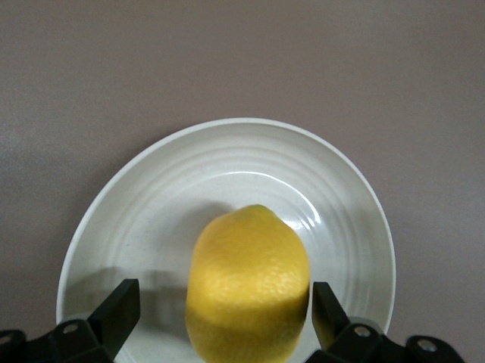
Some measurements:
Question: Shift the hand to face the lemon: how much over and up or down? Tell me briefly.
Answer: The move is 1.3 centimetres to the right and 2.7 centimetres up.

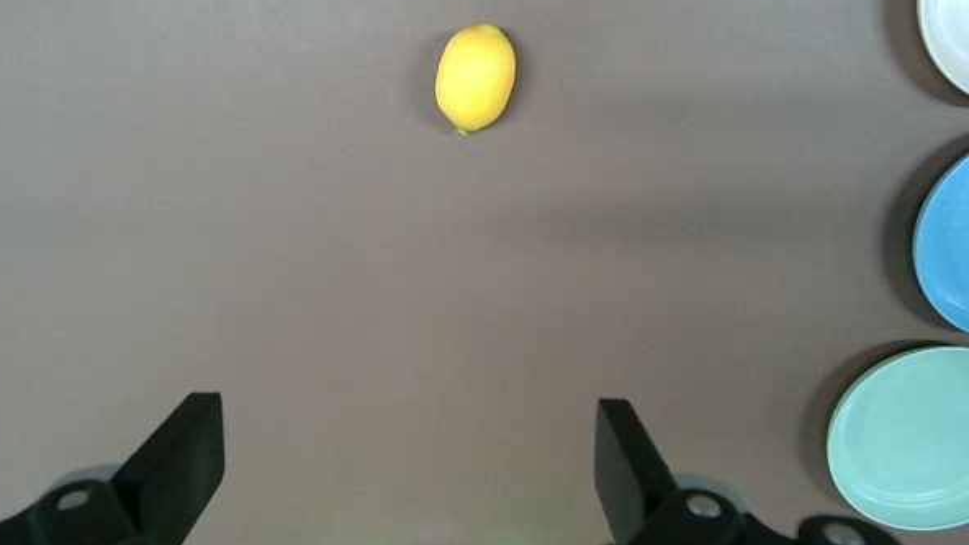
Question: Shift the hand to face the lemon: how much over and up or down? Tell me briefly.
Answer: The move is 2.9 centimetres to the right and 12.7 centimetres up.

